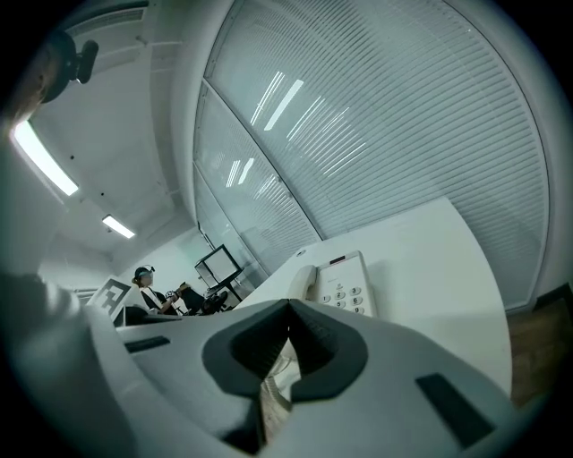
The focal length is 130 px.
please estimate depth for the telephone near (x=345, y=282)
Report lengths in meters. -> 0.238
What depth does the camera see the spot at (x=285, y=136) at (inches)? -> 24.8
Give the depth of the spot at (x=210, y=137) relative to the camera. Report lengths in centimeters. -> 108.2
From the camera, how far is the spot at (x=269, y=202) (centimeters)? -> 95.0
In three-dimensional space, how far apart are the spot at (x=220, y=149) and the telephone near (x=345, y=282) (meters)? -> 1.370
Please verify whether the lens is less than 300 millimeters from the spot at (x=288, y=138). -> no
